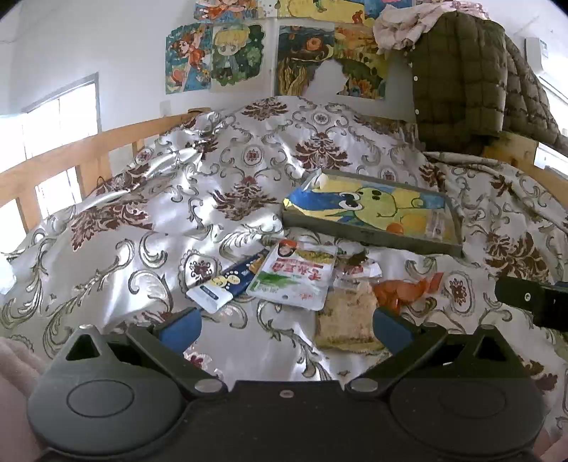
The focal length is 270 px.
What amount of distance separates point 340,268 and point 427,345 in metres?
0.30

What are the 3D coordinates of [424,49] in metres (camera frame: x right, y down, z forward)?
(0.519, -0.741, 0.698)

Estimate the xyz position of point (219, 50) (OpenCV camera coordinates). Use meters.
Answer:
(-0.325, -0.929, 0.990)

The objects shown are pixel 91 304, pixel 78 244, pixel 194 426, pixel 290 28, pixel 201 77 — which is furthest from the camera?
pixel 201 77

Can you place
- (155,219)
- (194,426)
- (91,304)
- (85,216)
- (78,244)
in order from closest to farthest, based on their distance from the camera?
(194,426)
(91,304)
(78,244)
(85,216)
(155,219)

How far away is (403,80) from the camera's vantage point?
102.2 cm

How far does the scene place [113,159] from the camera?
1.940ft

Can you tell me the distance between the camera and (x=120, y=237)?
29.7cm

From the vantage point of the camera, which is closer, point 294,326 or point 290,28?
point 294,326

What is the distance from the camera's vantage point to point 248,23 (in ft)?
3.01

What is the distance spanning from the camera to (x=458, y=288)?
338mm

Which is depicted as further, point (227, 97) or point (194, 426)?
point (227, 97)

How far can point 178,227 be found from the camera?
1.389ft

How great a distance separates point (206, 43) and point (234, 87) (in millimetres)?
288

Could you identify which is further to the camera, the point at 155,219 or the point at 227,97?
the point at 227,97

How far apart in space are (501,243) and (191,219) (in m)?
0.61

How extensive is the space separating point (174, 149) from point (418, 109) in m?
0.90

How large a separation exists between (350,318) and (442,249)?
24.5cm

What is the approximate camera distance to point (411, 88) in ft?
3.41

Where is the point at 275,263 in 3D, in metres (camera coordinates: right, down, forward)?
(-0.017, 0.026, 0.381)

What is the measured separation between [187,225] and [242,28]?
110.4 cm

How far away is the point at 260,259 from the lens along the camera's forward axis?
390 mm

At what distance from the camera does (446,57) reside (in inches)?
24.92
